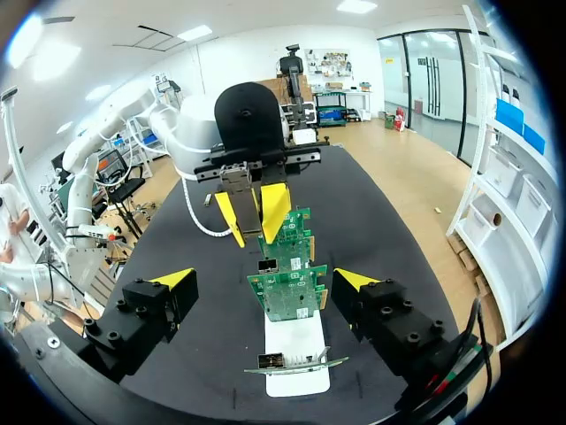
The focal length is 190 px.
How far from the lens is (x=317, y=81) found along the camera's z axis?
125.91 inches

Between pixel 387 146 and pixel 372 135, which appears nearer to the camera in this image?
pixel 387 146

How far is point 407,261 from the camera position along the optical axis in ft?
0.842

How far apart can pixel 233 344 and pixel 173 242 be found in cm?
29.6

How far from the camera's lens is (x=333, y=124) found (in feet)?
10.983

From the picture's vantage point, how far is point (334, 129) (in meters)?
3.209

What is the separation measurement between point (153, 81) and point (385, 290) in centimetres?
473.0

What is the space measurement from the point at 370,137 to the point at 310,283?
10.719ft

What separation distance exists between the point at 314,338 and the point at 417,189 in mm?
1938

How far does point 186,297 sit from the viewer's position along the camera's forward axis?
0.279ft

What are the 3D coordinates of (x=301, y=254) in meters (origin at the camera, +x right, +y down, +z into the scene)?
(0.039, 0.064, 0.240)

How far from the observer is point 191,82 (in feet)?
9.643

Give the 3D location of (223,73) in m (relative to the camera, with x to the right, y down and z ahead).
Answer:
(-0.941, -2.607, 2.888)

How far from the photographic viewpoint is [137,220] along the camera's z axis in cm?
199.6

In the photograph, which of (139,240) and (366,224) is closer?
(366,224)

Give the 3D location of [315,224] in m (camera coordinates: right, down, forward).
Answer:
(0.092, 0.038, 0.385)

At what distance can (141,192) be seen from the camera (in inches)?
106.11

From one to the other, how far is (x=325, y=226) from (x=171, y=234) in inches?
14.99

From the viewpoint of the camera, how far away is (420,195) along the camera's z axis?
1.401 m

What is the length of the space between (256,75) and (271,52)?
0.579 meters

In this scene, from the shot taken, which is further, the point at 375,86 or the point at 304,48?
the point at 375,86

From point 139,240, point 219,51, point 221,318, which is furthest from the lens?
point 219,51

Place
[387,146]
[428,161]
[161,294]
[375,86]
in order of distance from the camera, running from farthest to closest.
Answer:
[375,86] > [387,146] > [428,161] > [161,294]
